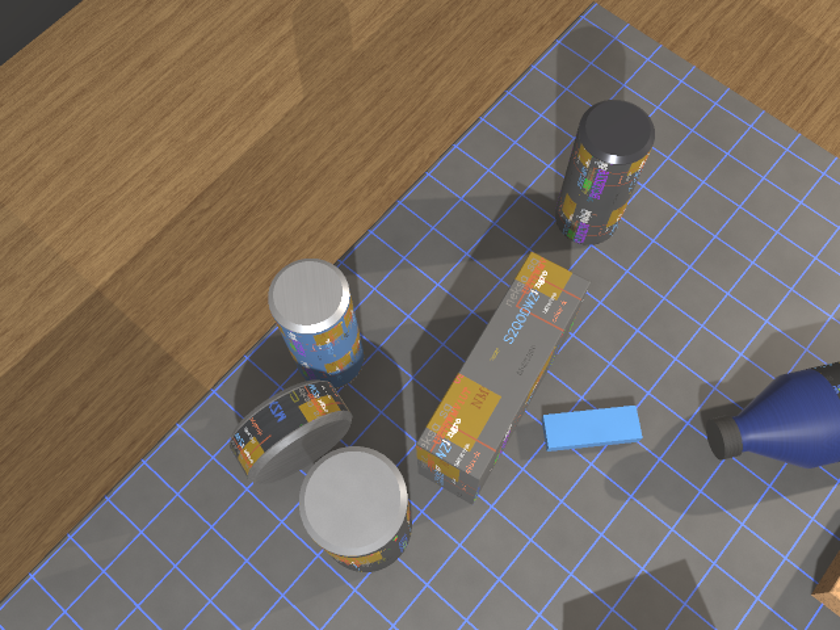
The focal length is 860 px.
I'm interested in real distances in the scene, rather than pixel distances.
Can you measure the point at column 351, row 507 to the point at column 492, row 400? 11.5 cm
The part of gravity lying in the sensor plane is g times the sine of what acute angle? 21°
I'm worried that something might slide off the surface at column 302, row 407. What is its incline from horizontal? 21°
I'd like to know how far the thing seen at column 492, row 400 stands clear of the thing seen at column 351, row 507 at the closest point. 2.1 cm
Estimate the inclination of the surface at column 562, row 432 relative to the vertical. 90°
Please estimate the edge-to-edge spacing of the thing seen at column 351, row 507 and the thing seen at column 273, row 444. 2.9 cm
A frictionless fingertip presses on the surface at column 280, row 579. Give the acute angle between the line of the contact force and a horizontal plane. 90°
